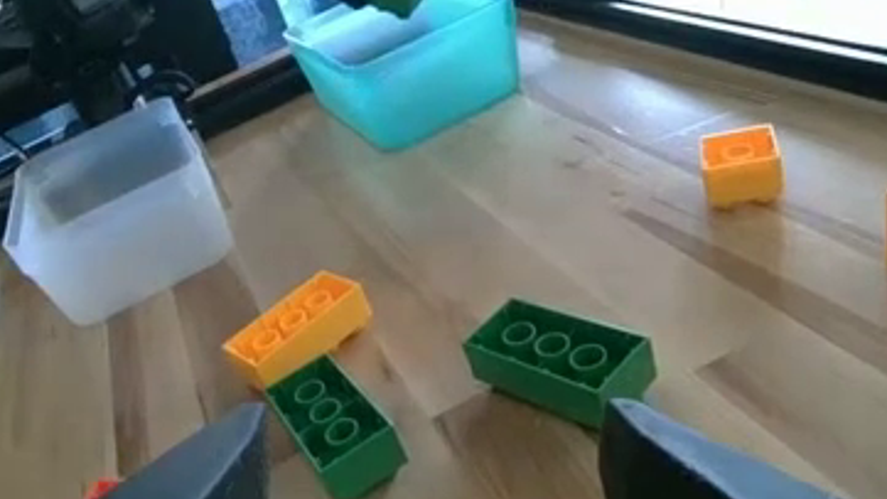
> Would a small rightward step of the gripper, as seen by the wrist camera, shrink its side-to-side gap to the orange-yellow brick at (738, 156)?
yes
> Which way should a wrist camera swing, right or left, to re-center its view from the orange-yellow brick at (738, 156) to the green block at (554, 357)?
left
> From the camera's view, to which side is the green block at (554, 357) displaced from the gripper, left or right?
right
